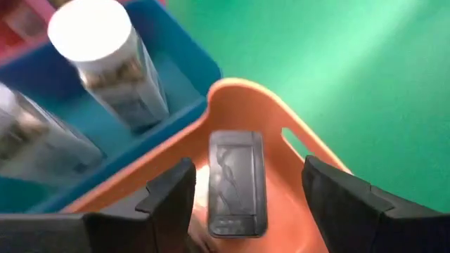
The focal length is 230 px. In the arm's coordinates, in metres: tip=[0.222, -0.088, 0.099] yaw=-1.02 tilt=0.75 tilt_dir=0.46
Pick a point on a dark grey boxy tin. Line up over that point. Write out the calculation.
Dark grey boxy tin: pixel (236, 183)
Spot straight below the gripper: (245, 171)
Gap right in the image ~ -0.005 m
Gap up in the image ~ -0.006 m
Image right, in the arm's axes = (cos(yaw), sin(yaw)) = (cos(-1.02), sin(-1.02)) = (0.523, -0.852)
Image up, in the arm's axes = (-sin(yaw), cos(yaw)) = (0.852, 0.523)
Move = gap right * image right + gap up * image up = -0.005 * (0.523, -0.852) + (-0.006) * (0.852, 0.523) = (-0.008, 0.001) m
Goal = tip + move = (0.222, -0.088) + (-0.008, 0.001) = (0.214, -0.087) m
Length of the move = sqrt((-0.008)**2 + 0.001**2) = 0.008 m
Already lined up (within 0.02 m)? 0.008 < 0.02, so yes
